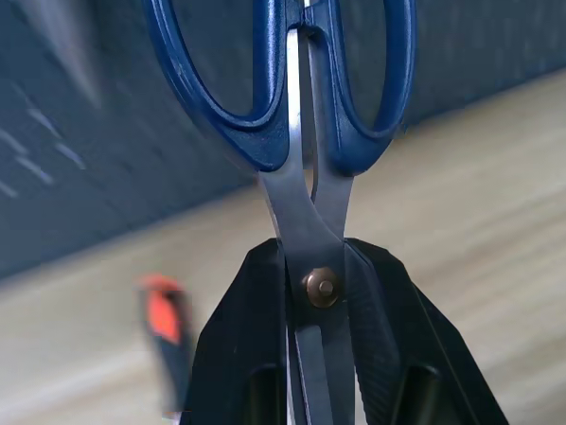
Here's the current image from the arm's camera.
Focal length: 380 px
Estimate depth: the spot at pixel (297, 104).
a. 42 cm
b. 9 cm
c. 19 cm
d. 92 cm
b.
How far does the spot at pixel (313, 49) lie from the point of view of this shot?
a. 20 cm
b. 9 cm
b.
distance from camera to the spot at pixel (286, 225)?
a. 9 cm
b. 1 cm
c. 5 cm
d. 2 cm
a.
